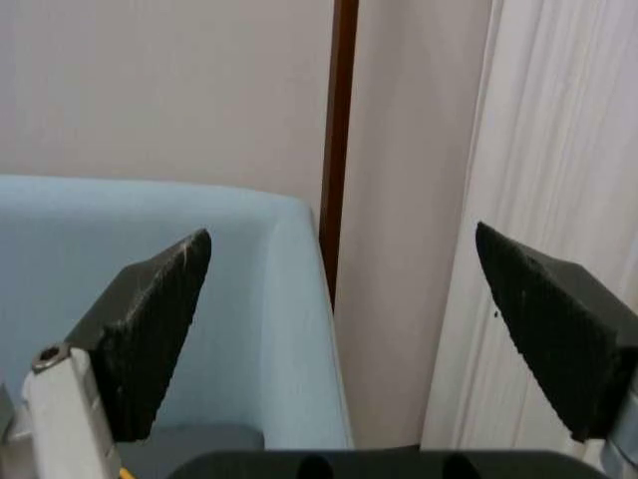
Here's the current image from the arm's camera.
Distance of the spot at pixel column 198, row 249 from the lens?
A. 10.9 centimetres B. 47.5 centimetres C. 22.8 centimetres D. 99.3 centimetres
A
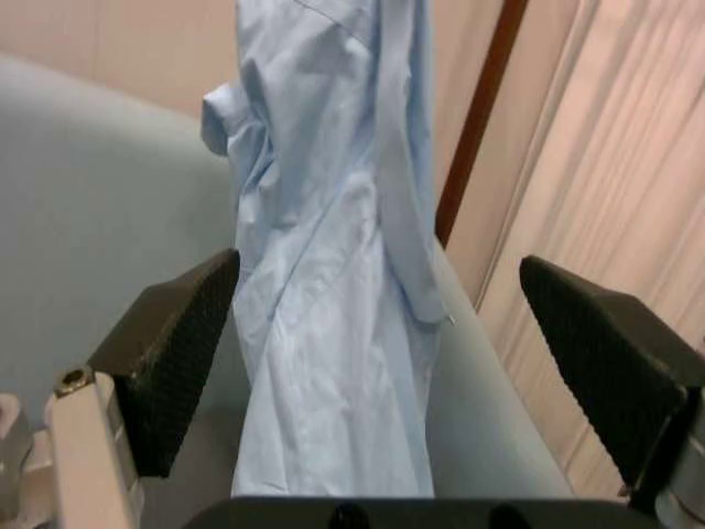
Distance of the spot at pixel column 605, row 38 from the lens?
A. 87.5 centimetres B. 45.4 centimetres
A
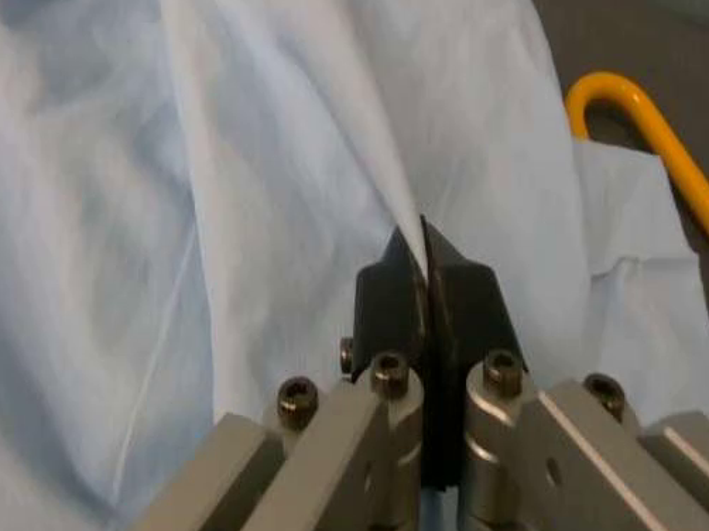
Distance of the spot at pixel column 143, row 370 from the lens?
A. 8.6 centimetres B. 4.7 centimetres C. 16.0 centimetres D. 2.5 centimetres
C
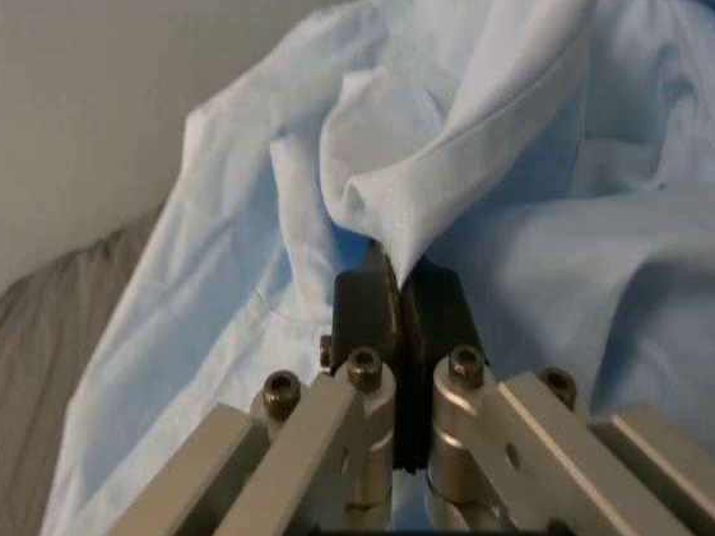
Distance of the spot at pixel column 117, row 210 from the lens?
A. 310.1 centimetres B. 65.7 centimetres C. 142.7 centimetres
B
